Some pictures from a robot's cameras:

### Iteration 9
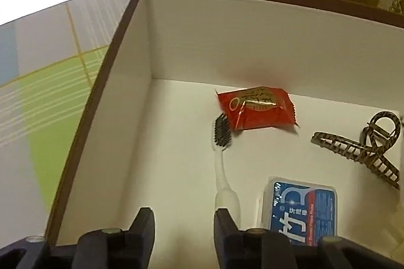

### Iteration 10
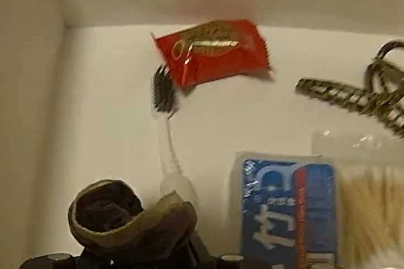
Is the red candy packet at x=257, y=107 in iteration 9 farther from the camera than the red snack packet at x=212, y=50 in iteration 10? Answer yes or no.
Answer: Yes
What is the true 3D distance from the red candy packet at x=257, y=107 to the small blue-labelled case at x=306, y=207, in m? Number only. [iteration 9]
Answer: 0.095
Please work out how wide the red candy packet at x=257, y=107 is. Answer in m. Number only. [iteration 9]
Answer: 0.036
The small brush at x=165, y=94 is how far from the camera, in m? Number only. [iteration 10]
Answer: 0.239
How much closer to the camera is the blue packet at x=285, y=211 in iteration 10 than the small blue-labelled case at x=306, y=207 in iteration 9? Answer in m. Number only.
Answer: 0.044
